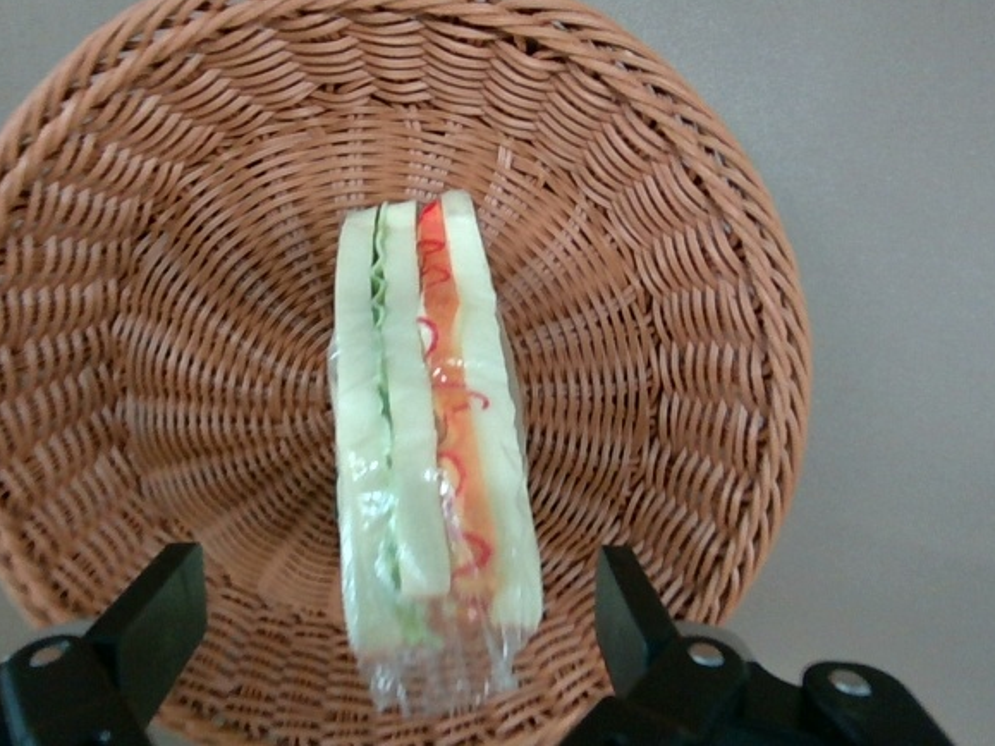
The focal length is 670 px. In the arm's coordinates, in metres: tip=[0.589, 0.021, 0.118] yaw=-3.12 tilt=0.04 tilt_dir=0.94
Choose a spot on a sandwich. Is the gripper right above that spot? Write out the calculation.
Sandwich: pixel (435, 439)
Where the gripper would land: (408, 538)
Gap right in the picture ≈ 0.006 m
Gap up in the picture ≈ 0.023 m
Picture right, in the arm's axes = (cos(yaw), sin(yaw)) = (cos(-3.12), sin(-3.12)) = (-1.000, -0.022)
Picture up, in the arm's axes = (-sin(yaw), cos(yaw)) = (0.022, -1.000)
Move = gap right × picture right + gap up × picture up = 0.006 × (-1.000, -0.022) + 0.023 × (0.022, -1.000) = (-0.005, -0.023) m
Target = tip + move = (0.589, 0.021) + (-0.005, -0.023) = (0.584, -0.002) m
Distance to move = √((-0.005)² + (-0.023)²) = 0.024 m
Lined up (within 0.02 m)? 0.024 ≥ 0.02, so no
